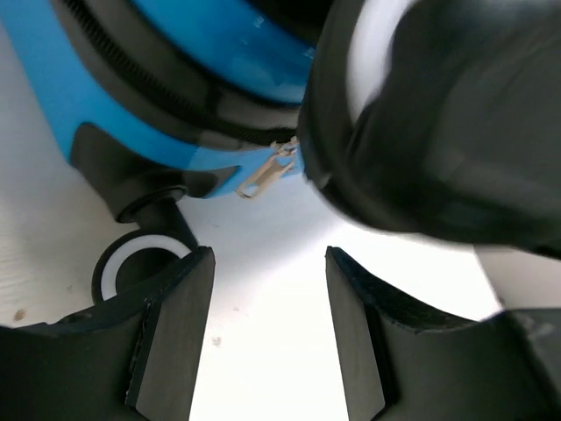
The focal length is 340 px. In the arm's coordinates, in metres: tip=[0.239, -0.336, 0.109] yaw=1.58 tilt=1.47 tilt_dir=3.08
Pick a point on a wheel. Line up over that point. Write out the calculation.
Wheel: pixel (143, 252)
Going straight down, the gripper lands at: (178, 307)
Offset right in the image ≈ -0.039 m
Offset up in the image ≈ 0.011 m
Image right, in the arm's axes = (cos(yaw), sin(yaw)) = (cos(1.58), sin(1.58)) = (-0.009, 1.000)
Image up, in the arm's axes = (-sin(yaw), cos(yaw)) = (-1.000, -0.009)
Move = offset right × image right + offset up × image up = -0.039 × (-0.009, 1.000) + 0.011 × (-1.000, -0.009) = (-0.011, -0.039) m
Goal = tip + move = (0.239, -0.336) + (-0.011, -0.039) = (0.228, -0.375) m
Distance to move = √((-0.011)² + (-0.039)²) = 0.041 m
Lined up before the move (within 0.02 m)? 0.041 ≥ 0.02, so no
